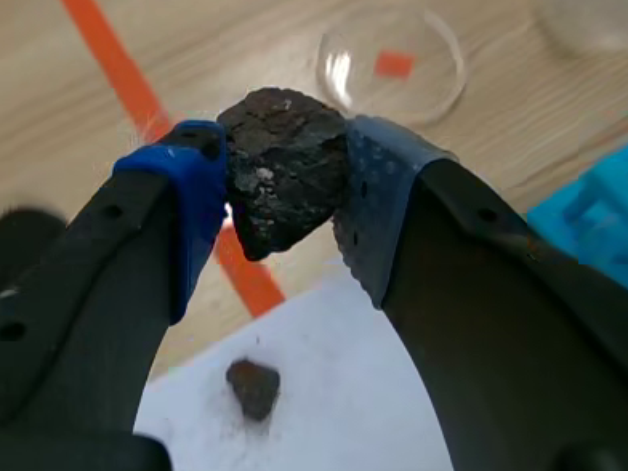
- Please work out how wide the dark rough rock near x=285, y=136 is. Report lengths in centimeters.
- I'd put it at 3 cm.
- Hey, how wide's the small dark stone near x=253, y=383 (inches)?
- I'd put it at 1 in.
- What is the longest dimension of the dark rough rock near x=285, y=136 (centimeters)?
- Looks like 4 cm.
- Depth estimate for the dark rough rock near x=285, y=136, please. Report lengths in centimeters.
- Roughly 15 cm from the viewpoint.
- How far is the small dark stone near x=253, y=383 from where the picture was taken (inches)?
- 11 in, roughly.
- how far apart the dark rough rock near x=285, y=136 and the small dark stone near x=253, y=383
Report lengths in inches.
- Roughly 7 in.
